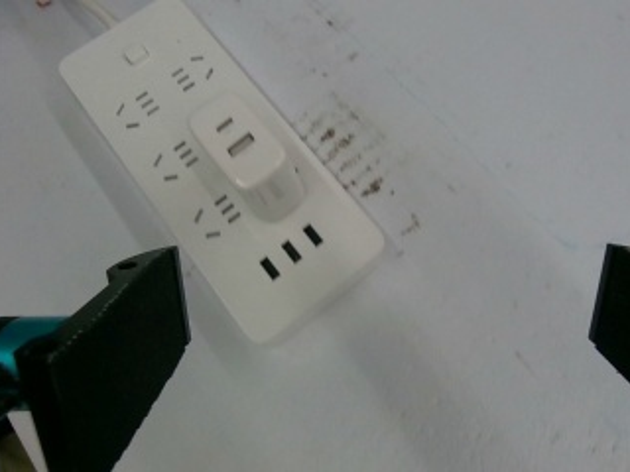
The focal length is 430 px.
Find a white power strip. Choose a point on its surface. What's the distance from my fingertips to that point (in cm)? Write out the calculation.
Where the fingertips would meet: pixel (375, 260), depth ≈ 11.2 cm
White power strip: pixel (280, 240), depth ≈ 22.3 cm
Forward = object depth - fingertip depth = 22.3 - 11.2 = 11.1 cm
Right of the fingertips ≈ -4.1 cm
Down from the fingertips ≈ -0.4 cm
Straight-line distance = sqrt(forward^2 + right^2 + down^2) = sqrt(11.1^2 + (-4.1)^2 + (-0.4)^2) = 11.8 cm
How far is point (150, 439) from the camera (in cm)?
22.4
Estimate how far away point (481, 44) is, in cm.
28.7
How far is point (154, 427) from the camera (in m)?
0.226
